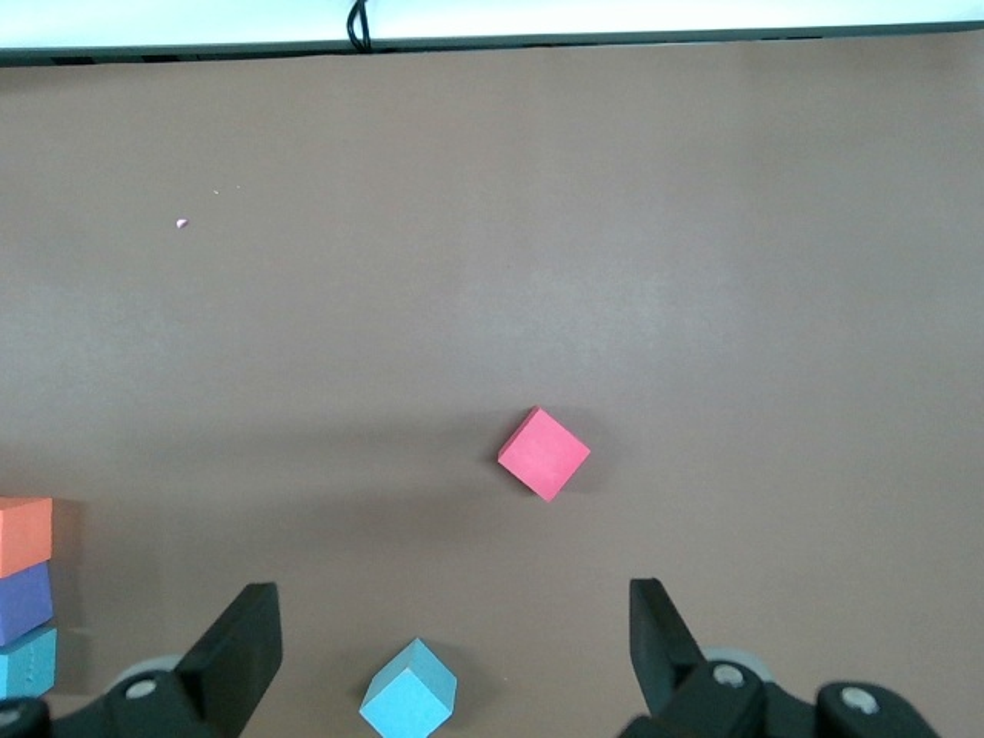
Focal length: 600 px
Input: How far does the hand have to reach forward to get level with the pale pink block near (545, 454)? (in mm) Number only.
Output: 355
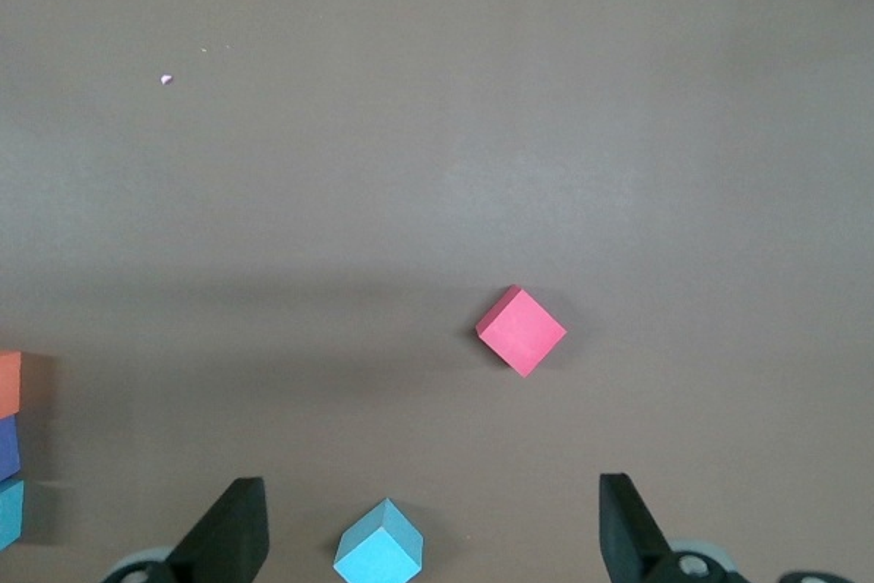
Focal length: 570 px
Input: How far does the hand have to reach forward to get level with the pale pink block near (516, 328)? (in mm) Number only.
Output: 360
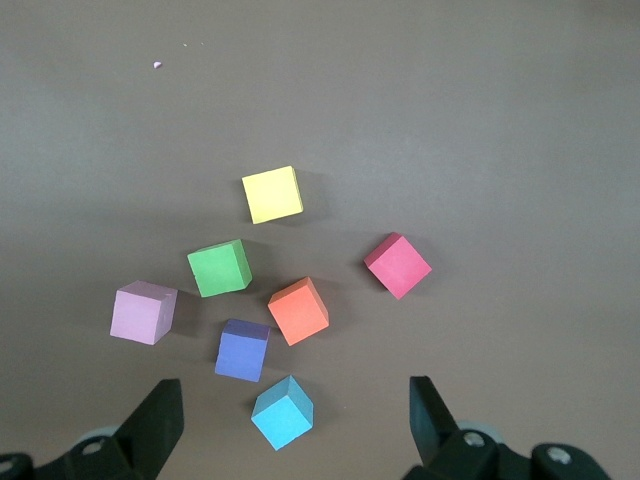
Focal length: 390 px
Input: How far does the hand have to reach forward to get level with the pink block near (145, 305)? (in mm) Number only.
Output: 329
